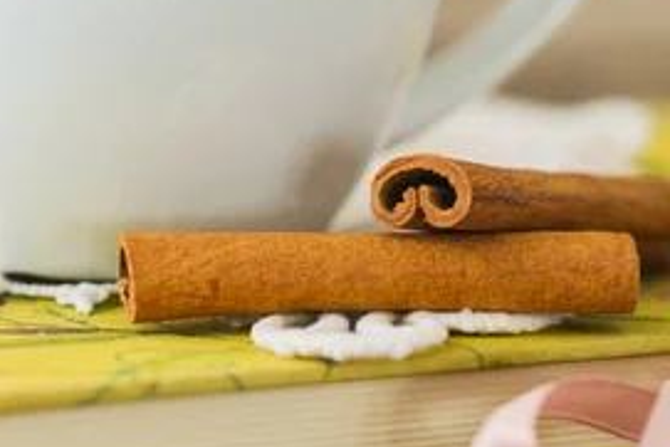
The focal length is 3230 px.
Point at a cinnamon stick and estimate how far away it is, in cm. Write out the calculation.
Location: (372, 272)
Edge pixels: (119, 277), (639, 272)
Size in pixels = √((639 − 119)² + (277 − 272)²) = 520 px
True size ≈ 6.7 cm
Distance = focal length × true size / size in pixels = 3230 × 6.7 / 520 = 41.6 cm
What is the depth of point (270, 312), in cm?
41.8
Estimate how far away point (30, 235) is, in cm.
44.6
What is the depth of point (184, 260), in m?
0.417
